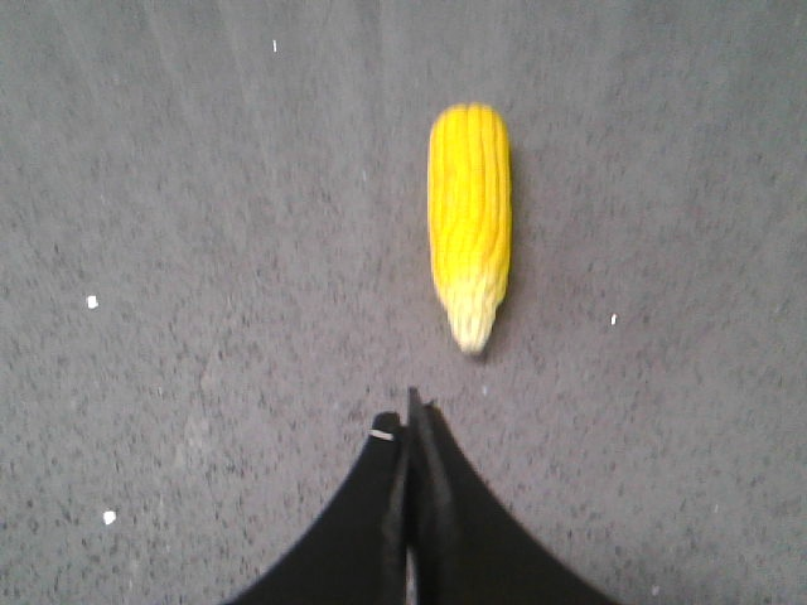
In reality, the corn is 0.045 m wide.
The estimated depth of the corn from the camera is 0.372 m.
